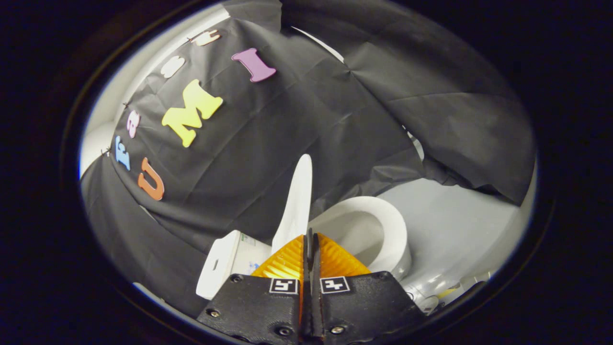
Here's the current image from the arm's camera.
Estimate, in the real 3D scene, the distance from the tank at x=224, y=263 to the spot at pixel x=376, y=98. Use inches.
around 43.5 in
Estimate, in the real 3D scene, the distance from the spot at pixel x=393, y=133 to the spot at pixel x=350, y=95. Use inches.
around 14.7 in
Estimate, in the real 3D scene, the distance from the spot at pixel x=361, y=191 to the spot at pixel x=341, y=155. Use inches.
around 14.5 in
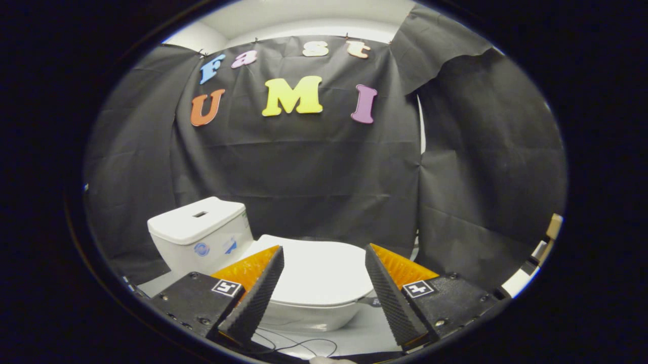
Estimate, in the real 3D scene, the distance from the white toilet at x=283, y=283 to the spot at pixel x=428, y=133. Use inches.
around 42.1 in
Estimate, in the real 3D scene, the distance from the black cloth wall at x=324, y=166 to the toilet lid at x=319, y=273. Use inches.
around 30.0 in
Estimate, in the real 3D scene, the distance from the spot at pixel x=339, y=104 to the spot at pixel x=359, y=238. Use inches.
around 42.9 in
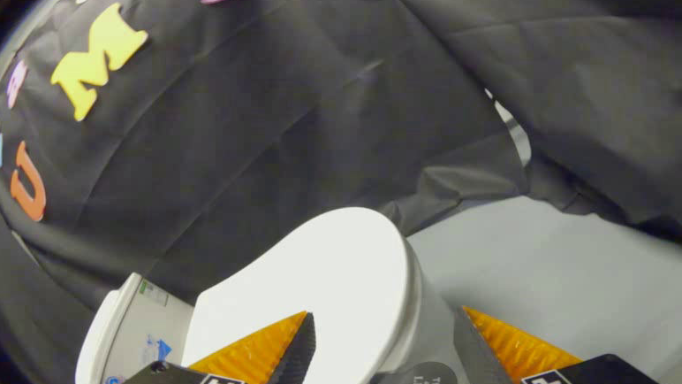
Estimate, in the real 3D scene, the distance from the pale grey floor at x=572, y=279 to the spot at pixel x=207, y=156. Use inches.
around 42.9 in
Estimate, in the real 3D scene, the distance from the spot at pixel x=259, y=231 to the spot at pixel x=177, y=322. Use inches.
around 23.6 in
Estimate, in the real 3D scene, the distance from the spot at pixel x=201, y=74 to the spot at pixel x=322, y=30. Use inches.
around 15.8 in
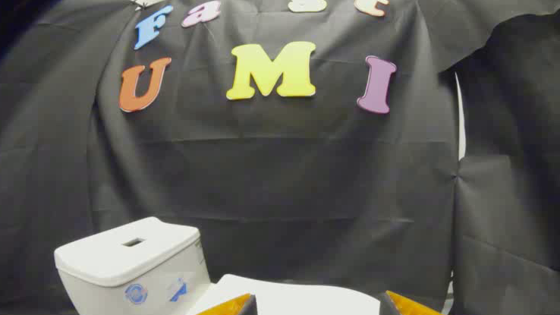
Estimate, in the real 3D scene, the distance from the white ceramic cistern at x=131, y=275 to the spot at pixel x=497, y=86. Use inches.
around 43.9 in
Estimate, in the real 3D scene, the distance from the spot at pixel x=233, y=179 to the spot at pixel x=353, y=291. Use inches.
around 29.9 in
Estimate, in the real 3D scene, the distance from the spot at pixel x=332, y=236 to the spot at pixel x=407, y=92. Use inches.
around 33.3 in
